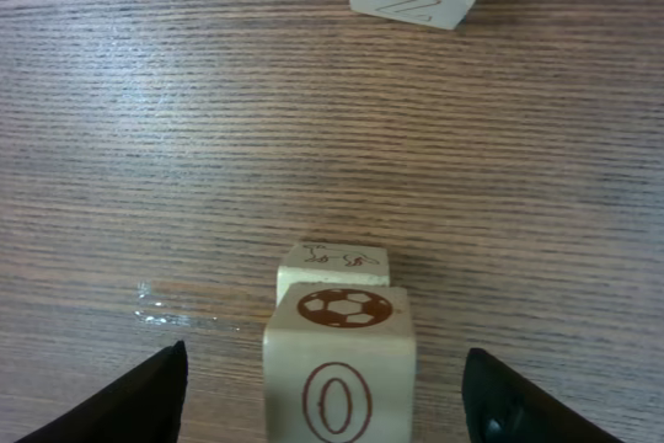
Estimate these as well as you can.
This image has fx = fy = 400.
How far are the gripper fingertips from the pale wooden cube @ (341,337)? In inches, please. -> 0.6 inches.
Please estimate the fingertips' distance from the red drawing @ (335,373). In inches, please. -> 0.5 inches.
